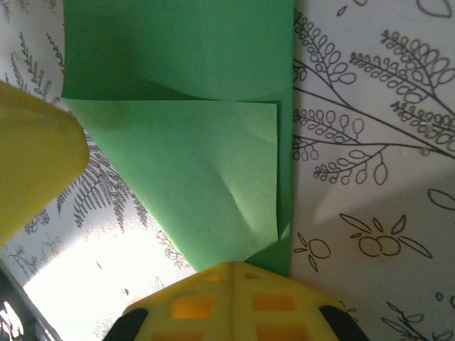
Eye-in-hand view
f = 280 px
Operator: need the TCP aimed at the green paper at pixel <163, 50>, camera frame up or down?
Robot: Up.
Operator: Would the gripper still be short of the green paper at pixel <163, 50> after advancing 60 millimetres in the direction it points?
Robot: Nope.
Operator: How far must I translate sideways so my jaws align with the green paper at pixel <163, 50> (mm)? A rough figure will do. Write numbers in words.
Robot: Left by twenty-two millimetres.
